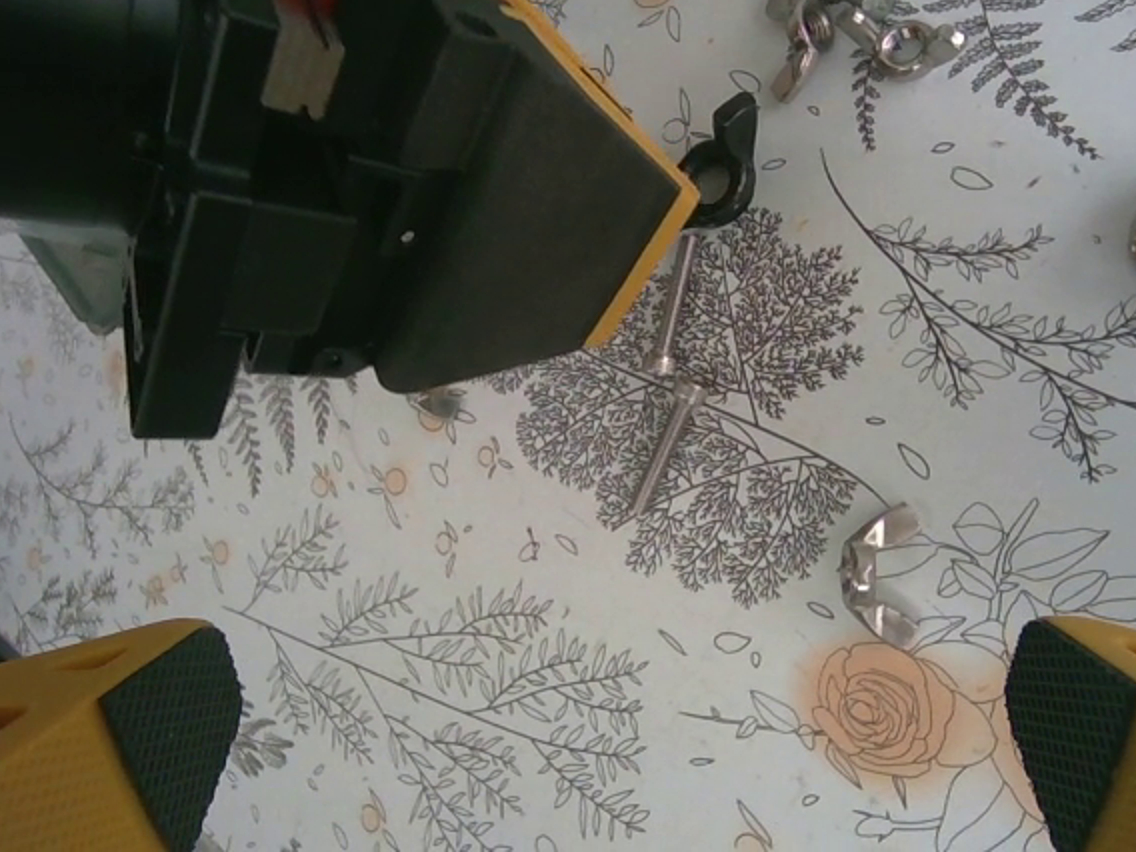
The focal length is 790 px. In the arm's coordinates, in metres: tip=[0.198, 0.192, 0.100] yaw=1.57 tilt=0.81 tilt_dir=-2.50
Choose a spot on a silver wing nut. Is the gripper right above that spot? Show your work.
Silver wing nut: pixel (867, 575)
Going straight down, the gripper lands at: (835, 589)
Gap right in the image ≈ 0.009 m
Gap up in the image ≈ 0.004 m
Image right, in the arm's axes = (cos(yaw), sin(yaw)) = (cos(1.57), sin(1.57)) = (0.001, 1.000)
Image up, in the arm's axes = (-sin(yaw), cos(yaw)) = (-1.000, 0.001)
Move = gap right * image right + gap up * image up = 0.009 * (0.001, 1.000) + 0.004 * (-1.000, 0.001) = (-0.004, 0.009) m
New position = tip + move = (0.198, 0.192) + (-0.004, 0.009) = (0.194, 0.201) m
Distance to move = sqrt((-0.004)^2 + 0.009^2) = 0.010 m
Lined up (within 0.02 m)? 0.010 < 0.02, so yes
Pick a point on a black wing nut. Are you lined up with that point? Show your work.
Black wing nut: pixel (729, 141)
Going straight down, the gripper lands at: (835, 589)
Gap right in the image ≈ -0.015 m
Gap up in the image ≈ 0.097 m
Image right, in the arm's axes = (cos(yaw), sin(yaw)) = (cos(1.57), sin(1.57)) = (0.001, 1.000)
Image up, in the arm's axes = (-sin(yaw), cos(yaw)) = (-1.000, 0.001)
Move = gap right * image right + gap up * image up = -0.015 * (0.001, 1.000) + 0.097 * (-1.000, 0.001) = (-0.097, -0.015) m
New position = tip + move = (0.198, 0.192) + (-0.097, -0.015) = (0.101, 0.177) m
Distance to move = sqrt((-0.097)^2 + (-0.015)^2) = 0.098 m
Lined up (within 0.02 m)? 0.098 >= 0.02, so no
